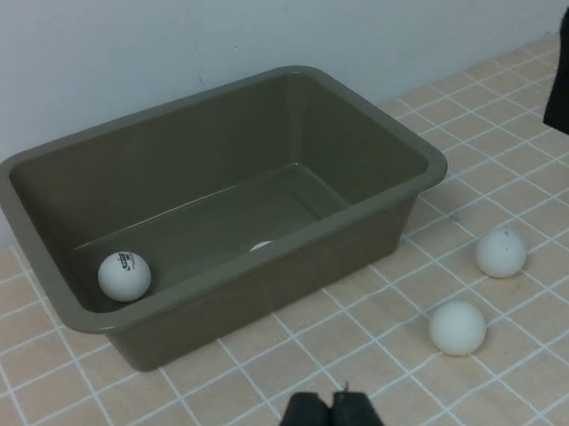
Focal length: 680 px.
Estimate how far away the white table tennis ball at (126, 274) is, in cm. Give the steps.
Actual size ~ 4.0 cm
Edge pixels: (100, 288), (147, 265)
Apparent size = sqrt((147 - 100)**2 + (288 - 265)**2) = 52 px
Depth = focal length * actual size / apparent size = 680 * 4.0 / 52 = 52.3 cm
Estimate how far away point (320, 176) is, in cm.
67.1
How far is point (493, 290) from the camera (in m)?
0.564
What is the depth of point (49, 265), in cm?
45.8
